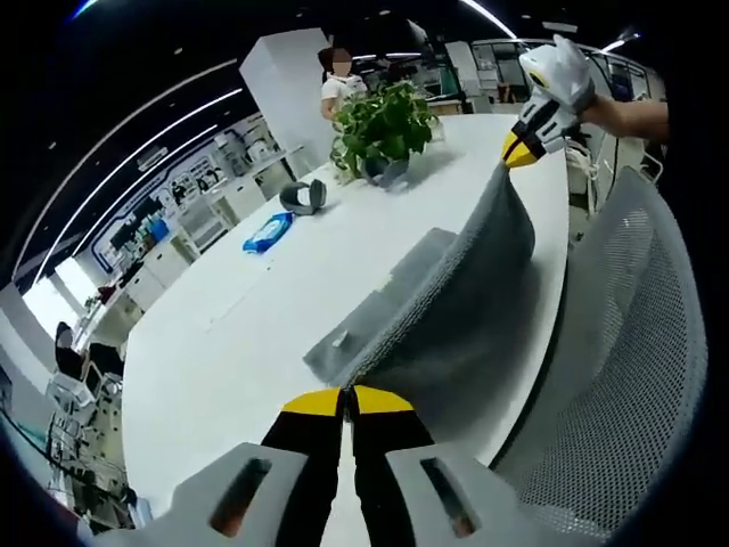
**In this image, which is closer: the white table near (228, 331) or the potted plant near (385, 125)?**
the white table

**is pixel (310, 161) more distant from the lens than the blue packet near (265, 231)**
Yes

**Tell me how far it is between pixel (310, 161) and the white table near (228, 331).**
Roughly 3.35 m in a straight line.

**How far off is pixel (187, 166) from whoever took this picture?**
Its depth is about 4.37 m.

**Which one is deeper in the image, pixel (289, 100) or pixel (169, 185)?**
The more distant is pixel (169, 185).

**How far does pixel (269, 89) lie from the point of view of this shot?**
The depth is 2.62 m.

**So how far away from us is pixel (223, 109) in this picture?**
Roughly 3.97 m.

